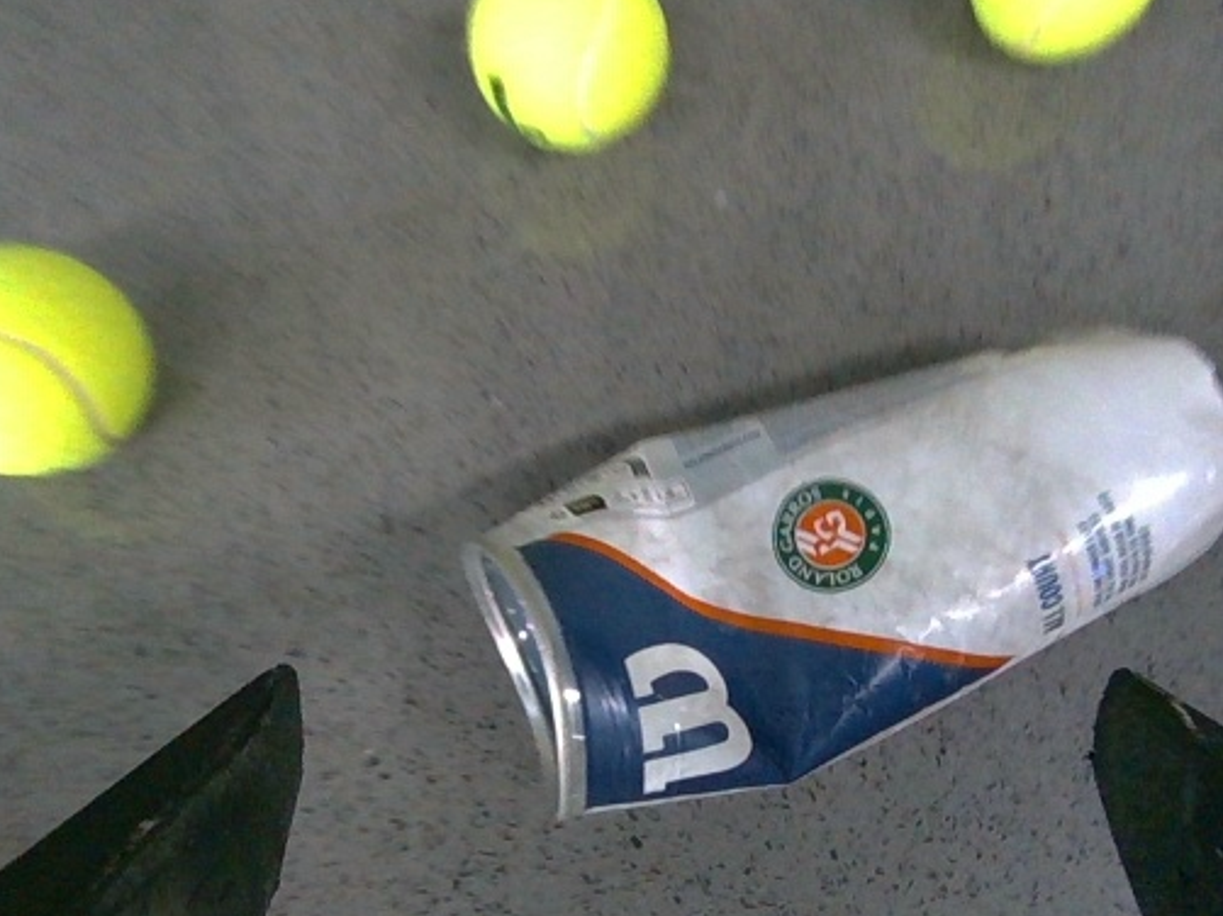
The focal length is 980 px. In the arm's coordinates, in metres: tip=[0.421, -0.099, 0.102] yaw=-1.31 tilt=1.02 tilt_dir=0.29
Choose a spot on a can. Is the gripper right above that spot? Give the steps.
Can: pixel (756, 595)
Spot straight below the gripper: (643, 908)
Gap right in the image ≈ 0.027 m
Gap up in the image ≈ 0.066 m
Image right, in the arm's axes = (cos(yaw), sin(yaw)) = (cos(-1.31), sin(-1.31)) = (0.258, -0.966)
Image up, in the arm's axes = (-sin(yaw), cos(yaw)) = (0.966, 0.258)
Move = gap right × image right + gap up × image up = 0.027 × (0.258, -0.966) + 0.066 × (0.966, 0.258) = (0.071, -0.009) m
Goal = tip + move = (0.421, -0.099) + (0.071, -0.009) = (0.492, -0.108) m
Distance to move = √(0.071² + (-0.009)²) = 0.072 m
Lined up (within 0.02 m)? 0.072 ≥ 0.02, so no
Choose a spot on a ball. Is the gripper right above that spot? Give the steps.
Ball: pixel (13, 352)
Spot straight below the gripper: (643, 908)
Gap right in the image ≈ -0.173 m
Gap up in the image ≈ 0.130 m
Image right, in the arm's axes = (cos(yaw), sin(yaw)) = (cos(-1.31), sin(-1.31)) = (0.258, -0.966)
Image up, in the arm's axes = (-sin(yaw), cos(yaw)) = (0.966, 0.258)
Move = gap right × image right + gap up × image up = -0.173 × (0.258, -0.966) + 0.130 × (0.966, 0.258) = (0.081, 0.201) m
Goal = tip + move = (0.421, -0.099) + (0.081, 0.201) = (0.502, 0.102) m
Distance to move = √(0.081² + 0.201²) = 0.217 m
Lined up (within 0.02 m)? 0.217 ≥ 0.02, so no
